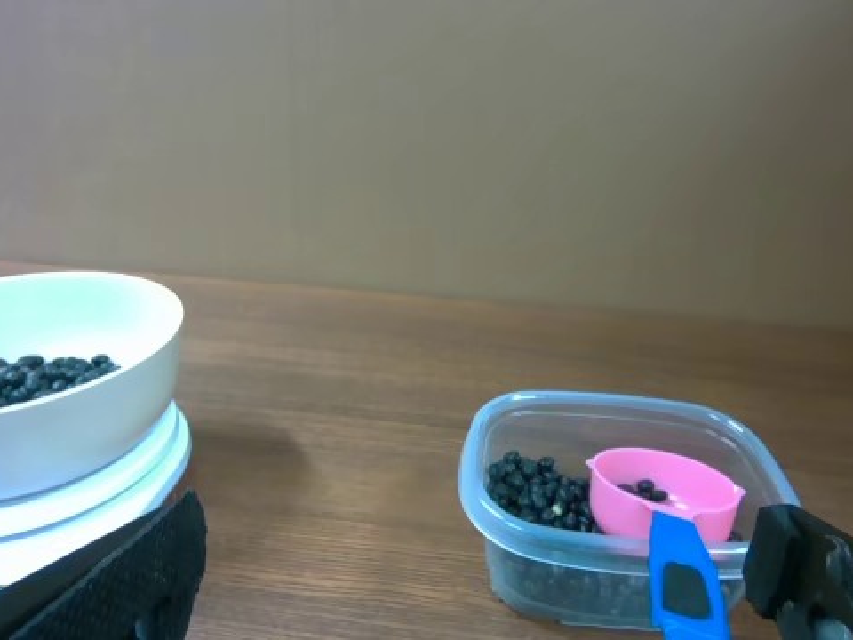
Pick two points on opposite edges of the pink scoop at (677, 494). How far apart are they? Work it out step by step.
True size ~ 7.2 cm
Edges: (591, 490), (740, 498)
Size in the image = sqrt((740 - 591)**2 + (498 - 490)**2) = 149 px
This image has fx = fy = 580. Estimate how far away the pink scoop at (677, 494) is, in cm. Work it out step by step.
Depth = focal length * true size / size in the image = 580 * 7.2 / 149 = 28.0 cm
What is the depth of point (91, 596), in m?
0.07
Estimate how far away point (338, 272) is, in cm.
63.4
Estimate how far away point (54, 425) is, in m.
0.26
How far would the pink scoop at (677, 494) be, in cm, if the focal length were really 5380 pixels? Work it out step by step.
Depth = focal length * true size / size in the image = 5380 * 7.2 / 149 = 260.0 cm
